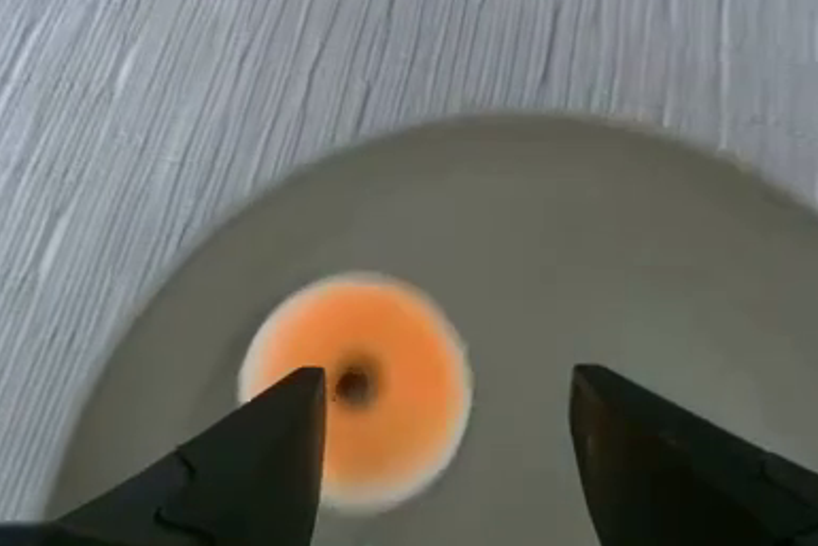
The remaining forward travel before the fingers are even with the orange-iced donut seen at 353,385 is 3.4 cm.
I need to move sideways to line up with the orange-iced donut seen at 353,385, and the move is 1.8 cm to the left.
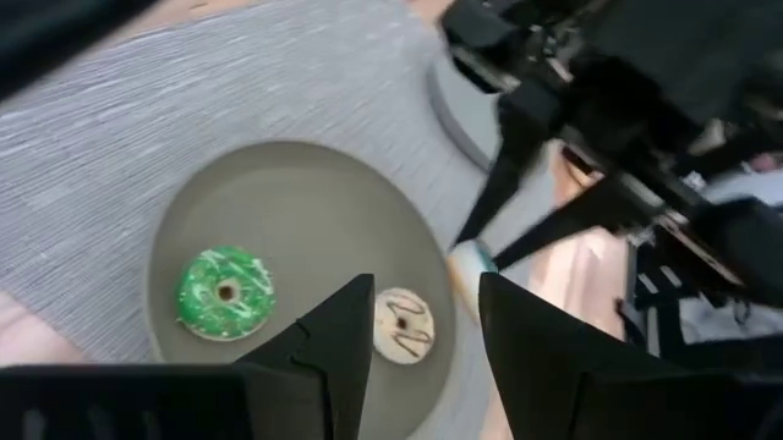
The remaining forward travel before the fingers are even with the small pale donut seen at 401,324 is 12.6 cm.
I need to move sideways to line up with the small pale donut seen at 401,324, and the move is 0.6 cm to the left.
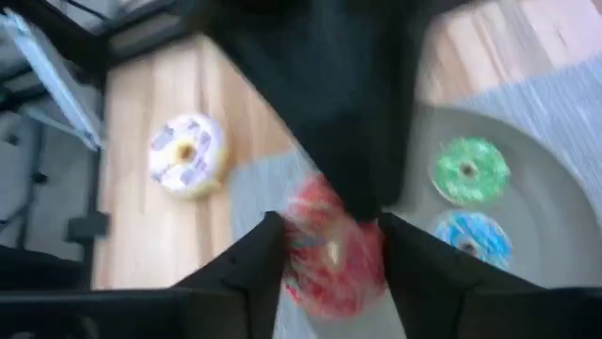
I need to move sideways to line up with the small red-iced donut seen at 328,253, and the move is 0.2 cm to the left.
